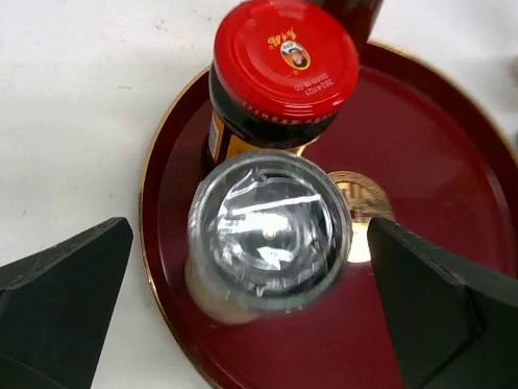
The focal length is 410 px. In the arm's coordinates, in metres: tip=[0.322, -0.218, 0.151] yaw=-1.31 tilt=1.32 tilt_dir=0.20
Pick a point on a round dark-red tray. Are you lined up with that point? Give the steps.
Round dark-red tray: at (315, 366)
Where the gripper would land if it went straight down: (247, 227)
Error right in the picture ≈ 0.073 m
Error up in the picture ≈ -0.046 m
Picture right, in the arm's axes = (cos(yaw), sin(yaw)) = (cos(-1.31), sin(-1.31)) = (0.258, -0.966)
Picture up, in the arm's axes = (-sin(yaw), cos(yaw)) = (0.966, 0.258)
Move = error right × picture right + error up × picture up = 0.073 × (0.258, -0.966) + (-0.046) × (0.966, 0.258) = (-0.026, -0.082) m
Goal = tip + move = (0.322, -0.218) + (-0.026, -0.082) = (0.296, -0.300) m
Length of the move = √((-0.026)² + (-0.082)²) = 0.086 m
Lined up (within 0.02 m)? 0.086 ≥ 0.02, so no
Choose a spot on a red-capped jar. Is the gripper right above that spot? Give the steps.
Red-capped jar: at (285, 64)
Where the gripper would land if it went straight down: (247, 227)
Error right in the picture ≈ 0.014 m
Error up in the picture ≈ 0.073 m
Picture right, in the arm's axes = (cos(yaw), sin(yaw)) = (cos(-1.31), sin(-1.31)) = (0.258, -0.966)
Picture up, in the arm's axes = (-sin(yaw), cos(yaw)) = (0.966, 0.258)
Move = error right × picture right + error up × picture up = 0.014 × (0.258, -0.966) + 0.073 × (0.966, 0.258) = (0.074, 0.005) m
Goal = tip + move = (0.322, -0.218) + (0.074, 0.005) = (0.396, -0.213) m
Length of the move = √(0.074² + 0.005²) = 0.074 m
Lined up (within 0.02 m)? 0.074 ≥ 0.02, so no
